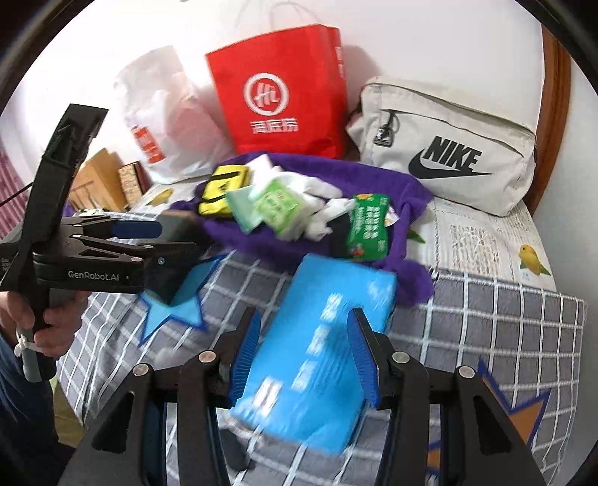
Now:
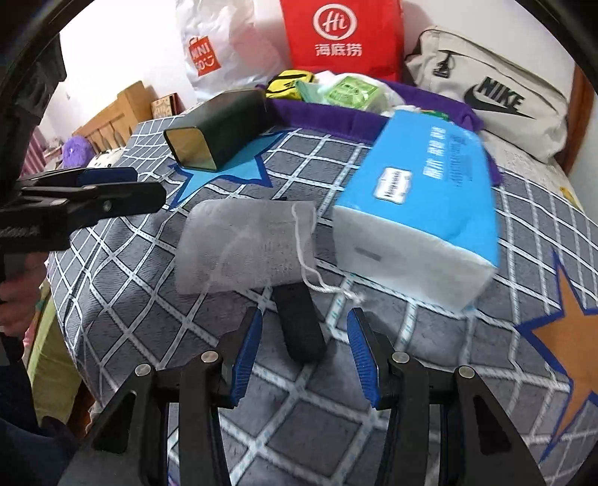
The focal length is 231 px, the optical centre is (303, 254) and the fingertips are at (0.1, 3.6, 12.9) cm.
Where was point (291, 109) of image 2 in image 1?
[221, 235]
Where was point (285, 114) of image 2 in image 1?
[217, 238]
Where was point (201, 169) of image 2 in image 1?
[157, 300]
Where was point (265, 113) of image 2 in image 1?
[200, 237]
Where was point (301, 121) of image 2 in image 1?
[232, 245]
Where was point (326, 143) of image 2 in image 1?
[253, 276]
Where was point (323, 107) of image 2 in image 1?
[246, 237]
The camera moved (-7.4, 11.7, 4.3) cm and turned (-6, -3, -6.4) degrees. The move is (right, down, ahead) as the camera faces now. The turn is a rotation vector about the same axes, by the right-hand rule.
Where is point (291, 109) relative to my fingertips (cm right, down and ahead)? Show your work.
In image 1: (221, 235)
Lens distortion: too large to triangulate
Depth by eye ≈ 25.1 cm
Right of the camera ≈ -1.6 cm
Down from the camera ≈ -18.4 cm
From the fingertips = (right, down, depth) - fingertips = (-1.6, -18.4, 25.1) - (0.1, 3.6, 12.9) = (-1.7, -22.0, 12.2) cm
Would the fingertips close on that exact spot? no
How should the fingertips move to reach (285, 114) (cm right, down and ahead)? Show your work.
In image 1: (217, 238)
Lens distortion: too large to triangulate
Depth by eye ≈ 26.0 cm
Right of the camera ≈ -2.4 cm
Down from the camera ≈ -18.3 cm
From the fingertips = (right, down, depth) - fingertips = (-2.4, -18.3, 26.0) - (0.1, 3.6, 12.9) = (-2.5, -21.9, 13.1) cm
Would the fingertips close on that exact spot? no
